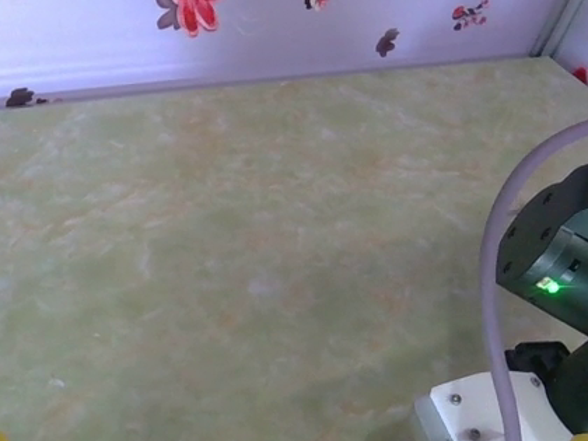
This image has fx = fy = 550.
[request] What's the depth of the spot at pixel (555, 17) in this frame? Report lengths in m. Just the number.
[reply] 0.901
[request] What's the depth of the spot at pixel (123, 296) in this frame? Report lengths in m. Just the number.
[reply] 0.439
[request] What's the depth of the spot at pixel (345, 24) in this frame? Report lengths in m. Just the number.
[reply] 0.747
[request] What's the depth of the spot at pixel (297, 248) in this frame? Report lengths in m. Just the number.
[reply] 0.508
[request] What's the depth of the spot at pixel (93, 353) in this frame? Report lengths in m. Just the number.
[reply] 0.397
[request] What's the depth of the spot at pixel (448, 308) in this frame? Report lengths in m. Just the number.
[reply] 0.486
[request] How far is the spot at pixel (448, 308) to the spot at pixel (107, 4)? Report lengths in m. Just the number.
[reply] 0.470
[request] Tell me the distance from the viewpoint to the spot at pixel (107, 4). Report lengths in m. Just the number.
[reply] 0.596
